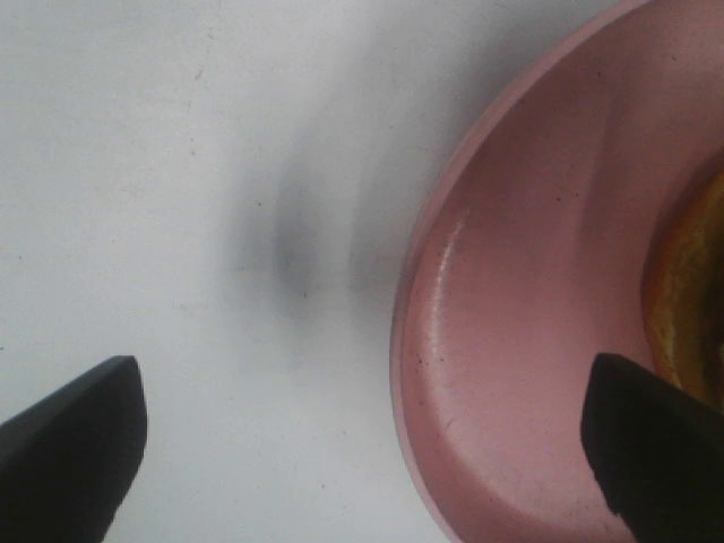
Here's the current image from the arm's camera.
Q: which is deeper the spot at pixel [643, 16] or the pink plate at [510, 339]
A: pink plate at [510, 339]
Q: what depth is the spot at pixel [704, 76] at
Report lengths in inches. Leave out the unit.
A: 6.4
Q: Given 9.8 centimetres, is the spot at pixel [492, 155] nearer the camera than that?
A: No.
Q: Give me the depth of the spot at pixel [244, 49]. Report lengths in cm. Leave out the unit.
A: 16.7
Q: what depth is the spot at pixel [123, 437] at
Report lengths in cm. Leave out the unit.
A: 10.8
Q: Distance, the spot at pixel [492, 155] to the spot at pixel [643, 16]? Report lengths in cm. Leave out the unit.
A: 5.3
